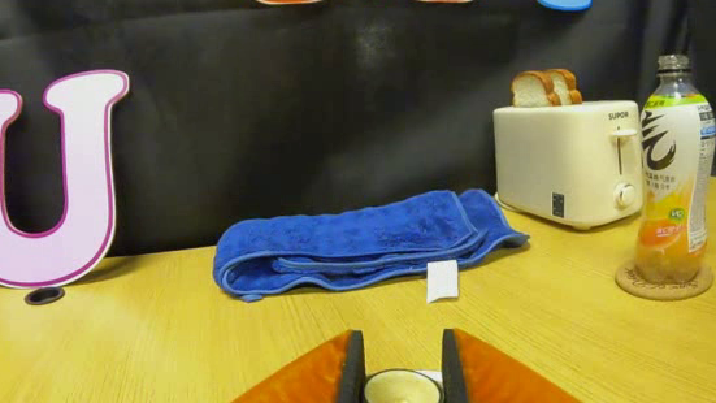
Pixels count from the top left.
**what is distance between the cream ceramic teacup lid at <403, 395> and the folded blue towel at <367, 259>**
about 28.0 centimetres

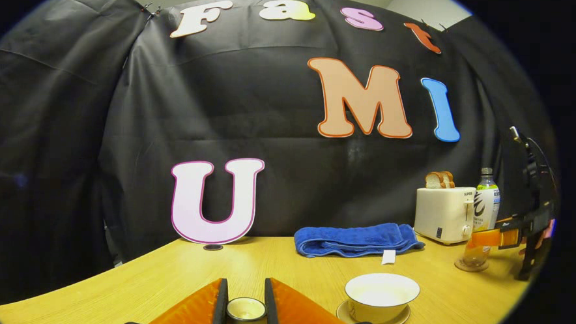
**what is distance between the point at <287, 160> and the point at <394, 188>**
about 39.0 centimetres

